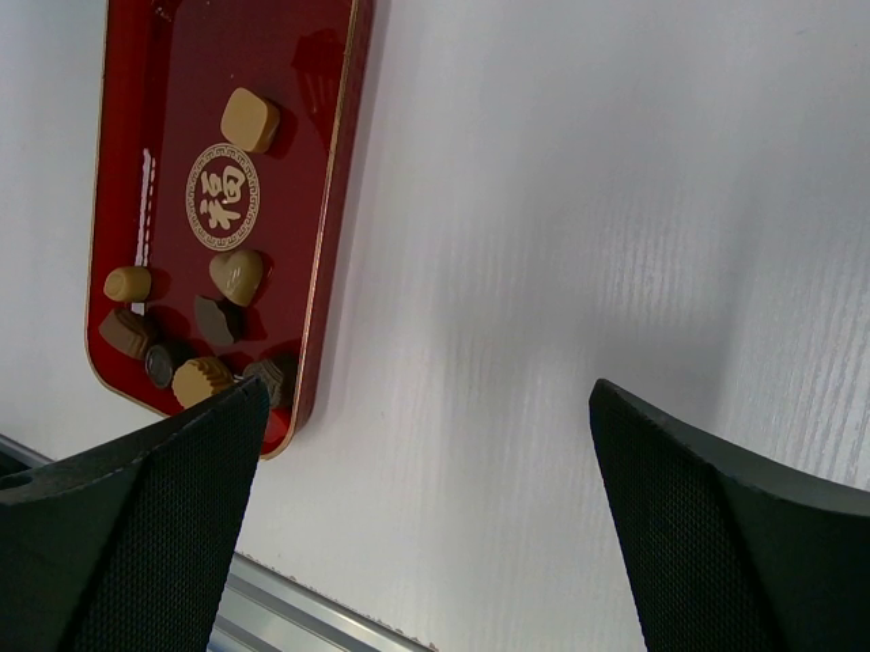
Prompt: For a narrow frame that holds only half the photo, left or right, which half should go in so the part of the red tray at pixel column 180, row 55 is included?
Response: Left

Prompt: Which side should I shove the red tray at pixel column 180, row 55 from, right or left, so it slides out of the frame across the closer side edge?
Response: Right

